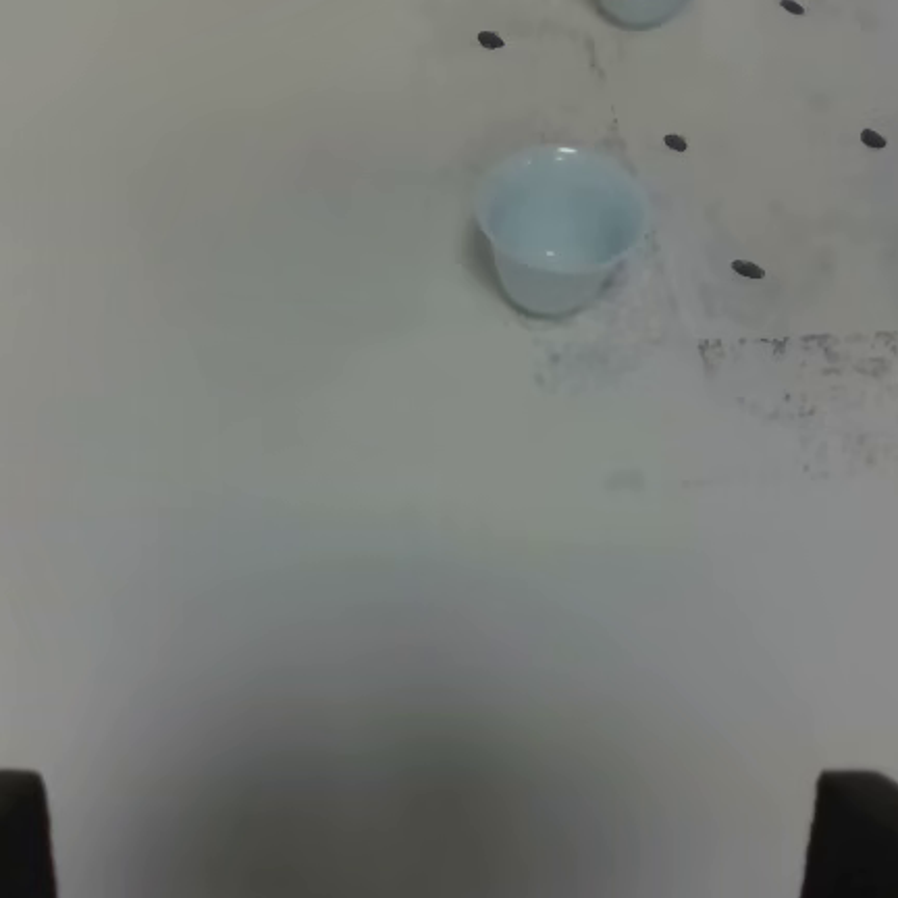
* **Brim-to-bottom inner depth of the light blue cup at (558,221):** 3.1 centimetres
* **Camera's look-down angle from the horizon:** 55 deg
